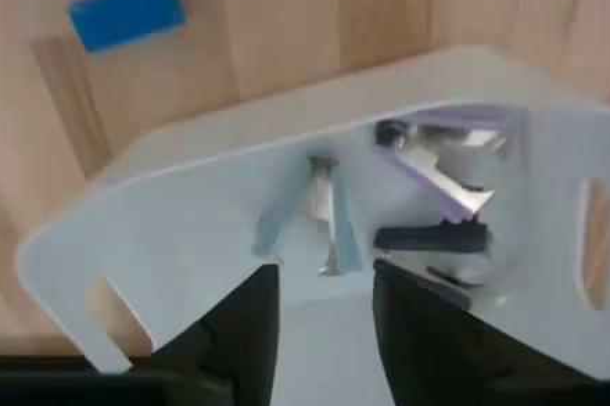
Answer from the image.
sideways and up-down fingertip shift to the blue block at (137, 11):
left: 2.5 in, up: 2.6 in
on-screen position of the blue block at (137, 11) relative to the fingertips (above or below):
above
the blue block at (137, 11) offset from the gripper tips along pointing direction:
3.2 in
